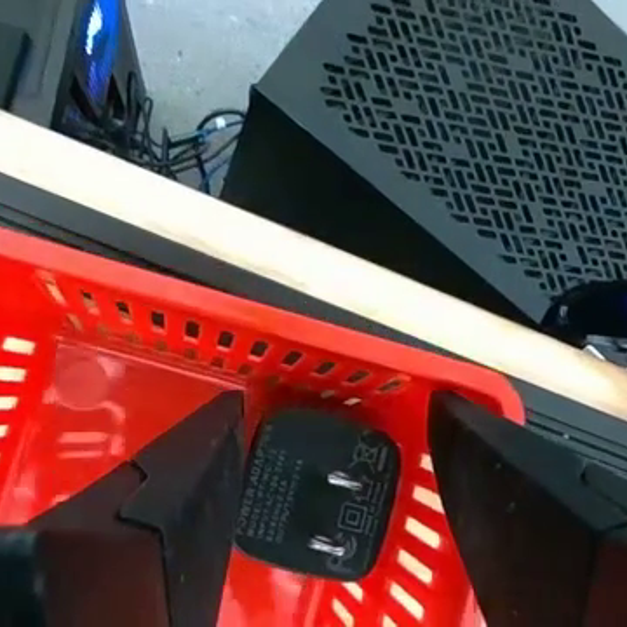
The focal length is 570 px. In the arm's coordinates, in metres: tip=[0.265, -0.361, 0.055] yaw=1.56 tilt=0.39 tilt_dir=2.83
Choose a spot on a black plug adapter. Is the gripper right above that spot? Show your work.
Black plug adapter: pixel (314, 492)
Where the gripper would land: (325, 404)
Gap right in the image ≈ -0.004 m
Gap up in the image ≈ -0.017 m
Image right, in the arm's axes = (cos(yaw), sin(yaw)) = (cos(1.56), sin(1.56)) = (0.011, 1.000)
Image up, in the arm's axes = (-sin(yaw), cos(yaw)) = (-1.000, 0.011)
Move = gap right × image right + gap up × image up = -0.004 × (0.011, 1.000) + (-0.017) × (-1.000, 0.011) = (0.017, -0.004) m
Target = tip + move = (0.265, -0.361) + (0.017, -0.004) = (0.282, -0.365) m
Distance to move = √(0.017² + (-0.004)²) = 0.017 m
Lined up (within 0.02 m)? 0.017 < 0.02, so yes
